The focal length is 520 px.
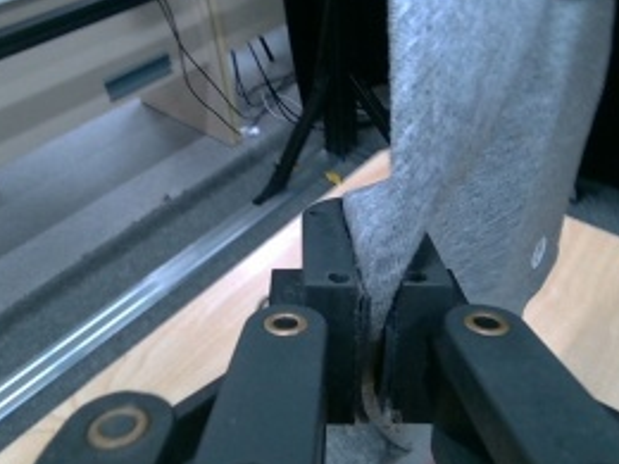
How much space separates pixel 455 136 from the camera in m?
0.092

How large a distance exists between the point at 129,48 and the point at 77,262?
0.604 m

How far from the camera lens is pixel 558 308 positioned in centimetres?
49.5

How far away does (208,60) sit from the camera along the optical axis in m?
1.589

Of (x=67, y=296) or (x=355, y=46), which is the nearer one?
(x=67, y=296)

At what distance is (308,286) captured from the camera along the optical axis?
3.23 inches

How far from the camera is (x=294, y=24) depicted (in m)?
1.465

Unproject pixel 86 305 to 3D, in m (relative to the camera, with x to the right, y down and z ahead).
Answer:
(-0.568, 0.187, 1.316)

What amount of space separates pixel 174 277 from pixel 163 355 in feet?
2.946

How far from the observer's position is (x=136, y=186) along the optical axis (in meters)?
1.653

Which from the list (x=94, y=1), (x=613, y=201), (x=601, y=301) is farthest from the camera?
(x=613, y=201)

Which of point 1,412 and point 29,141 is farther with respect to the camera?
point 29,141

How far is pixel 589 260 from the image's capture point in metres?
0.535

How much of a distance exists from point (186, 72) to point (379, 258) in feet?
5.239

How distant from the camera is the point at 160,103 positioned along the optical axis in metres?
1.951

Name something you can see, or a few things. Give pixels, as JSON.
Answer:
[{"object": "cloth", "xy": [489, 105]}]

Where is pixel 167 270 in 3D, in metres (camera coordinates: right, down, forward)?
(-0.379, 0.101, 1.380)

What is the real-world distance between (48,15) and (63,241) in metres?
0.778
